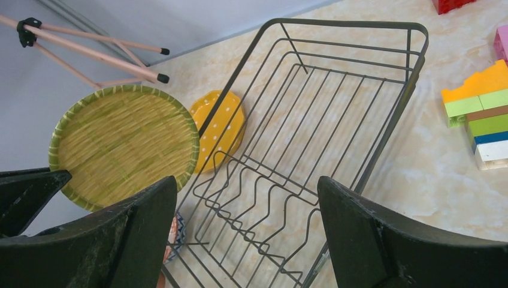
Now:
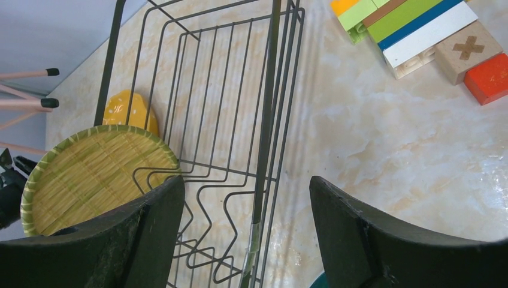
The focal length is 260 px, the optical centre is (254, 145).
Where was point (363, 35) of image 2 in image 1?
[460, 124]
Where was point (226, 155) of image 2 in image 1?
[303, 175]
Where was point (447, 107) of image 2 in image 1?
out of view
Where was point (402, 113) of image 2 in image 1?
[475, 198]
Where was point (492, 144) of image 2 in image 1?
out of view
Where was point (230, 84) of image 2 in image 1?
[324, 119]
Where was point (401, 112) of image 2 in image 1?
[474, 197]
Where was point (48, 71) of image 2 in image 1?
[162, 49]
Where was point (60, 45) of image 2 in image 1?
[180, 33]
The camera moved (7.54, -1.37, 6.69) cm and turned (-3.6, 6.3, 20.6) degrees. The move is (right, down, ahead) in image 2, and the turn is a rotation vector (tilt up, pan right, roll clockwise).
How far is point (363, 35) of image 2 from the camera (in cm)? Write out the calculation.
Match in image 1: (460, 124)
Lens distortion: small
Corrected for the turn = (460, 124) rotated by (3.6, -6.3, -20.6) degrees = (399, 48)
Disparity in x = 399 - 363 = 36 px
Pixels from centre = 399 - 254 = 145 px
Depth = (focal length · move right - pixels from centre · move ahead) / disparity = (260 · 7.54 - 145 · 6.69) / 36 = (1960.4 - 970.05) / 36 = 990.35 / 36 = 27.5 cm
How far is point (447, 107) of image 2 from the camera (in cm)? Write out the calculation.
Match in image 1: out of view, so can't triangulate
Depth by eye ≈ 22.1 cm
